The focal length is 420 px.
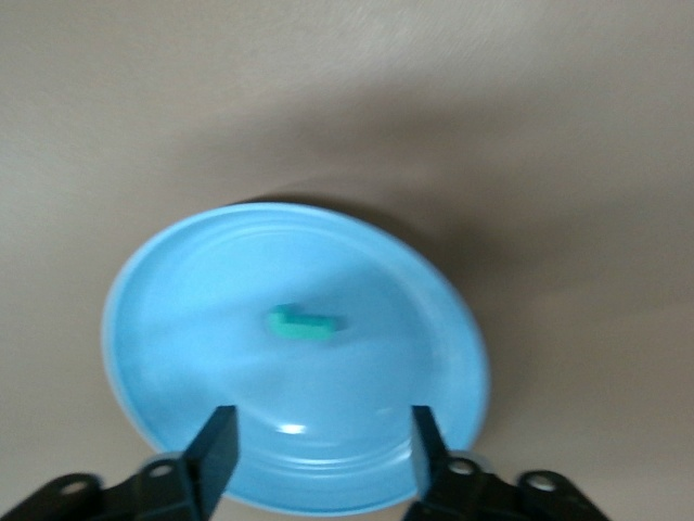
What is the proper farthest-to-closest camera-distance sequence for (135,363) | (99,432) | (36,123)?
(99,432), (135,363), (36,123)

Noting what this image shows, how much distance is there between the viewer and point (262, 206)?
17.6 centimetres

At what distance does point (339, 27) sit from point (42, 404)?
0.971 ft

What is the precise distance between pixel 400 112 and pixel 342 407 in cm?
15.9

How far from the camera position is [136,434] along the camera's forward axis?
27.8 centimetres

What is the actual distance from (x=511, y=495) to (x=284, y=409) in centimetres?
15.9

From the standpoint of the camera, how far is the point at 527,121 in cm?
17.4

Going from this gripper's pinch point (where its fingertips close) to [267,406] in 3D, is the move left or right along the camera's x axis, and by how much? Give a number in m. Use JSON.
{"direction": "left", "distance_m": 0.038}

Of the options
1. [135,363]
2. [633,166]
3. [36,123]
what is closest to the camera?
[633,166]

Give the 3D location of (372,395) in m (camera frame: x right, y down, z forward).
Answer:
(0.012, 0.071, 0.230)

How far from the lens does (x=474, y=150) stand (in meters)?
0.18

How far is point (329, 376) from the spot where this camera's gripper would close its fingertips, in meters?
0.07

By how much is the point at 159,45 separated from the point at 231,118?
1.63 inches

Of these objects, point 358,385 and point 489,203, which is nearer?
point 489,203

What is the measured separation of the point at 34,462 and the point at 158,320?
0.19 meters

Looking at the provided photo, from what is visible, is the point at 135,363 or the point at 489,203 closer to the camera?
the point at 489,203

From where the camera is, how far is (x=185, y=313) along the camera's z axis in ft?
0.73

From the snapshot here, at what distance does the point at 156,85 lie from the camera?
185mm

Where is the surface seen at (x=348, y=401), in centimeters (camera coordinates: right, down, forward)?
(-0.1, 7.6, 23.4)

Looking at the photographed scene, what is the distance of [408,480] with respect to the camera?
0.779ft

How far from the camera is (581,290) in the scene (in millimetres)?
201

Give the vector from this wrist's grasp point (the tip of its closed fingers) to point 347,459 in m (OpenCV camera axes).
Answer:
(0.009, 0.054, 0.085)

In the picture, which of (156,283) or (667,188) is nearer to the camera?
(667,188)

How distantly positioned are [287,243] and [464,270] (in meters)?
0.09

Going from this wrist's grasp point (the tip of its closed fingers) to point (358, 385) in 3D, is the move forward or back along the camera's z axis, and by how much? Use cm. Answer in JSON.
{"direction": "forward", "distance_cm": 6.5}

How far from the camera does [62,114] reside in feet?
0.64

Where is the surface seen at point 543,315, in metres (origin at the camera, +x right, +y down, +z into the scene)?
(0.096, 0.025, 0.208)
